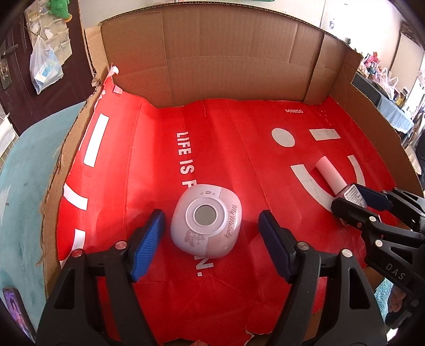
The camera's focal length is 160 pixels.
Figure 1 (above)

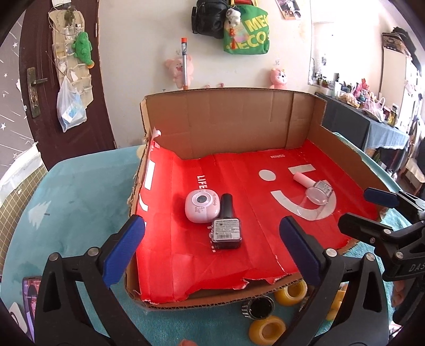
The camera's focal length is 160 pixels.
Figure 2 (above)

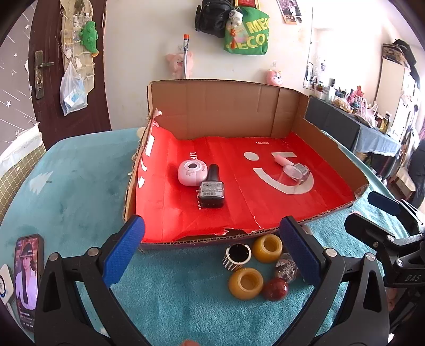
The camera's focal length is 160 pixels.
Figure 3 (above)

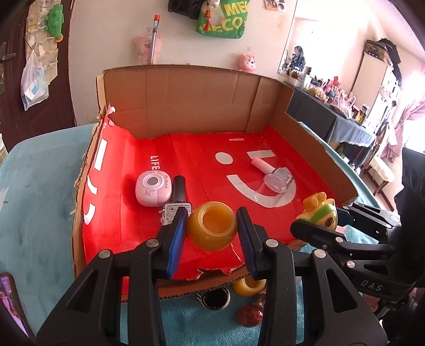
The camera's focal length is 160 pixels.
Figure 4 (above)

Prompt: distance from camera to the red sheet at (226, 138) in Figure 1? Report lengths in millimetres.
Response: 169 millimeters.

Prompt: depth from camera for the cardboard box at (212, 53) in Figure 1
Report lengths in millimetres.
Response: 156 millimeters.

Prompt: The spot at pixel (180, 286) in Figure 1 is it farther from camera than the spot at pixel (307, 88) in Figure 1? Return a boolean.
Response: False

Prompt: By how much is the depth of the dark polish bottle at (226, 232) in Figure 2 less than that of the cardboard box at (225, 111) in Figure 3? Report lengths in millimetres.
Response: 171 millimeters.

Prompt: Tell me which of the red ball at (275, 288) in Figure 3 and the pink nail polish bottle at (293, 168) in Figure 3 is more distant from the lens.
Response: The pink nail polish bottle.

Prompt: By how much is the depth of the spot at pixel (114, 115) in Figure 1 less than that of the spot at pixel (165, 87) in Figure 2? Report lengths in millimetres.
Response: 965 millimeters.

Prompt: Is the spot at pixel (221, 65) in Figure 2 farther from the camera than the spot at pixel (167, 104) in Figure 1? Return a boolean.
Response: True

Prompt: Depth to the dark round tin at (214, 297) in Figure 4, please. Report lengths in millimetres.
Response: 111 millimeters.

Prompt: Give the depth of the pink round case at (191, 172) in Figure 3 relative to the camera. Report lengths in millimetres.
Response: 241 millimeters.

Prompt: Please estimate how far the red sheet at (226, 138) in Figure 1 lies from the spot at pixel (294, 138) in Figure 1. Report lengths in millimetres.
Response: 91 millimeters.

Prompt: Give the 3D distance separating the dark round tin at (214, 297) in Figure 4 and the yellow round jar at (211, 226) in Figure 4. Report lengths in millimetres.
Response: 71 millimeters.

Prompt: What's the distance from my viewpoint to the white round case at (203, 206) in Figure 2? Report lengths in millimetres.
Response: 201 millimeters.

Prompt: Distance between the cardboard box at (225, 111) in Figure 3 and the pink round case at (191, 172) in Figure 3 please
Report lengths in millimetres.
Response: 179 millimeters.

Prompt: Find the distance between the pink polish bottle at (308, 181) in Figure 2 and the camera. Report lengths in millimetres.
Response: 247 millimeters.

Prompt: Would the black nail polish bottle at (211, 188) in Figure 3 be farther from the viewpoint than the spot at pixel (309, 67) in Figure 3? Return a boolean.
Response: False

